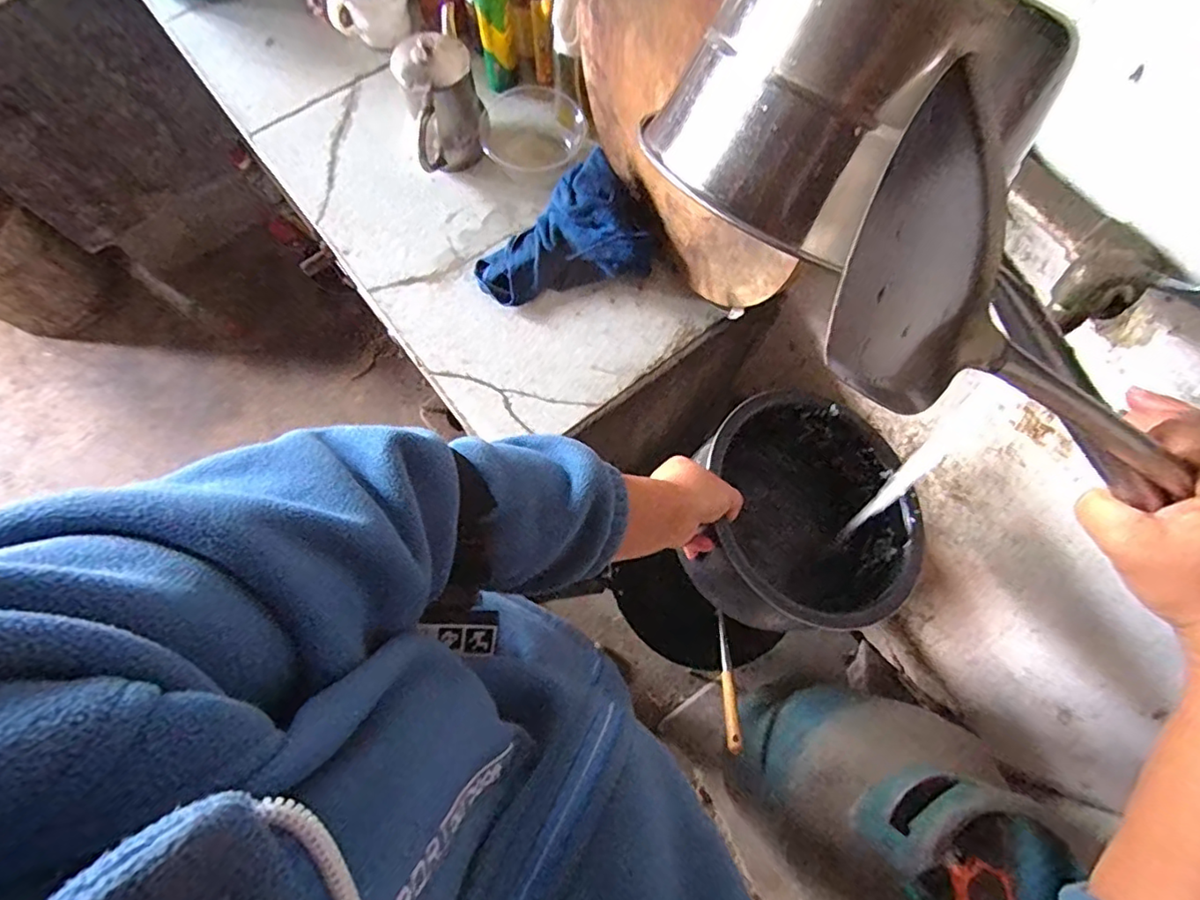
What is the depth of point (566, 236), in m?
0.668
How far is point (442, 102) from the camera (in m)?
0.681
